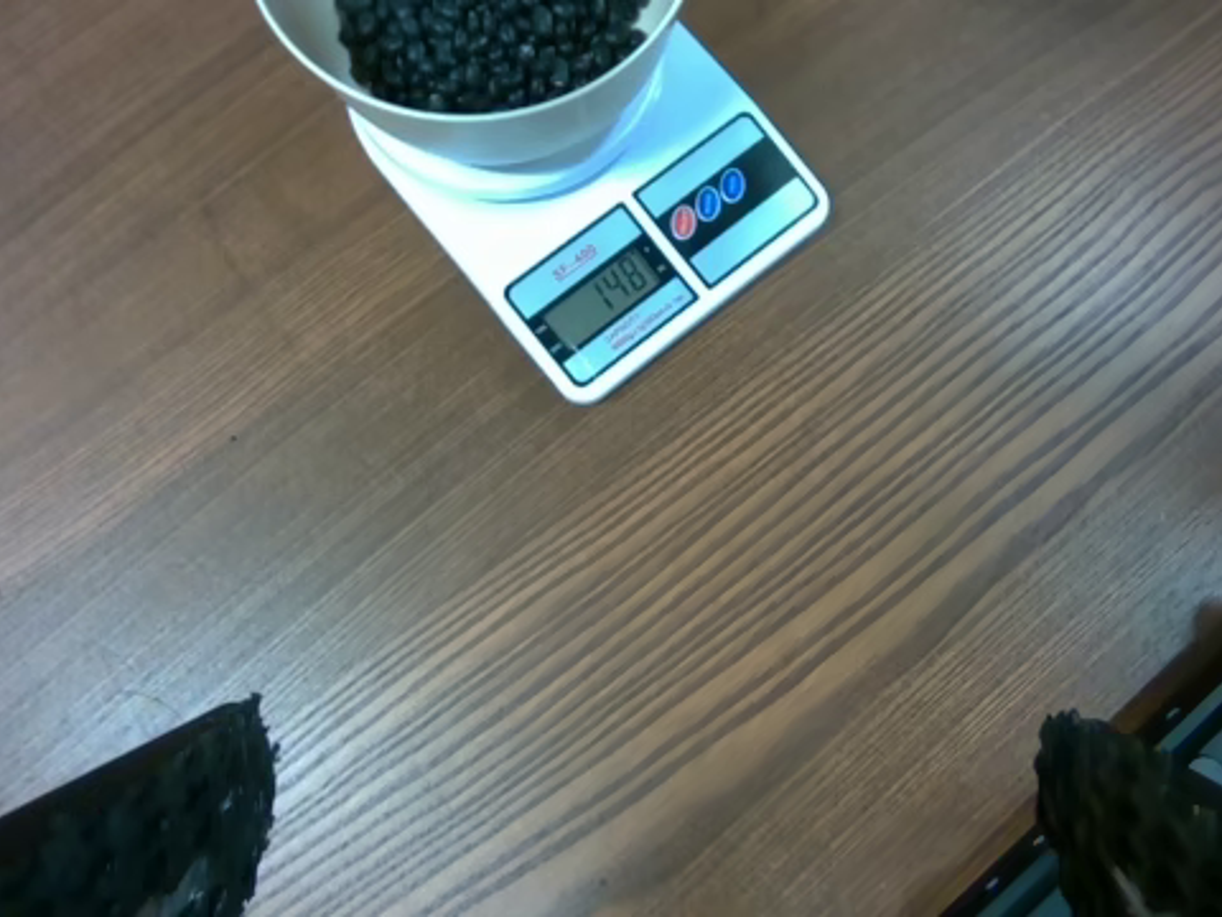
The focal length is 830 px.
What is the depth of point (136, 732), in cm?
34.3
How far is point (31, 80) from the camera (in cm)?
39.3
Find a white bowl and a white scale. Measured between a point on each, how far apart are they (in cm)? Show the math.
White bowl: pixel (505, 138), depth ≈ 30.1 cm
White scale: pixel (607, 250), depth ≈ 36.3 cm
Difference in the image plane ≈ 4.1 cm
Depth difference = 36.3 - 30.1 = 6.2 cm
Straight-line distance = √(difference in the image plane² + depth difference²) = √(4.1² + 6.2²) = 7.4 cm
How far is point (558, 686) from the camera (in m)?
0.353
